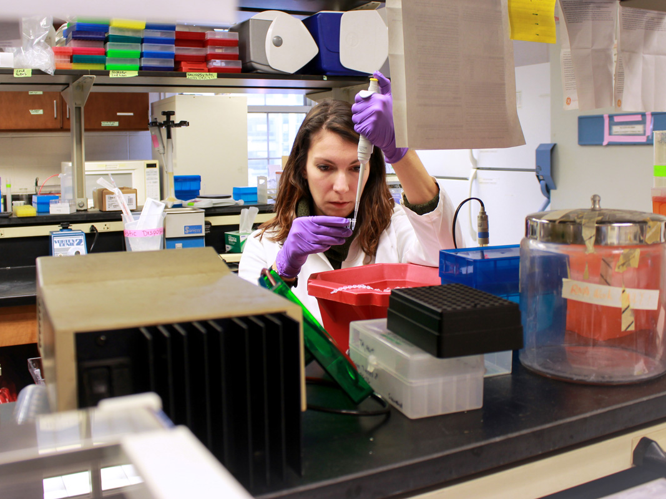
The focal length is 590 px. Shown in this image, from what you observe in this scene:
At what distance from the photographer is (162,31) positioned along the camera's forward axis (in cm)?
311

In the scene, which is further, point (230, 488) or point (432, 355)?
point (432, 355)

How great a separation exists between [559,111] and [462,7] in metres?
2.51

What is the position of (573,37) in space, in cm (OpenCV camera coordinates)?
(53, -47, 131)

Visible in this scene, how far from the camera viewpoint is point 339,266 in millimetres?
2136

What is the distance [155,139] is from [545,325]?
319 centimetres

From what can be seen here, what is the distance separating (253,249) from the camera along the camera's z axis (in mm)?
2143

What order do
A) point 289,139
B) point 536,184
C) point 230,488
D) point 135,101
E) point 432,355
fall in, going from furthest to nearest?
point 289,139 → point 135,101 → point 536,184 → point 432,355 → point 230,488

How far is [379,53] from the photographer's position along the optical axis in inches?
130

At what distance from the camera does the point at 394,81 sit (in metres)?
1.02

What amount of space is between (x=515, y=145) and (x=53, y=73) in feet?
8.17

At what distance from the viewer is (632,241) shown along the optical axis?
90 cm

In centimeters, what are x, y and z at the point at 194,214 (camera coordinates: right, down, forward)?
(-73, -18, 310)

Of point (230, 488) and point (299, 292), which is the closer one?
point (230, 488)

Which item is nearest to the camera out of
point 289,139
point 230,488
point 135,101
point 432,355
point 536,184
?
point 230,488

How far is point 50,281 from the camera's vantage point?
0.71m

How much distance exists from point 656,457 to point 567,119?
9.03 feet

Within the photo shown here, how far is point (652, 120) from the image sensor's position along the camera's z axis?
2.85 metres

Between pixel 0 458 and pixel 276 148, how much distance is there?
6.47 metres

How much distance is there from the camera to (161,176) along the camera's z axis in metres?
5.13

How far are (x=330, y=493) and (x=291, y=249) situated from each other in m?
1.21

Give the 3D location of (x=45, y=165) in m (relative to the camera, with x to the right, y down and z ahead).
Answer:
(-2.63, -0.77, 5.33)

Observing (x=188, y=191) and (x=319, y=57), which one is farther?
(x=188, y=191)
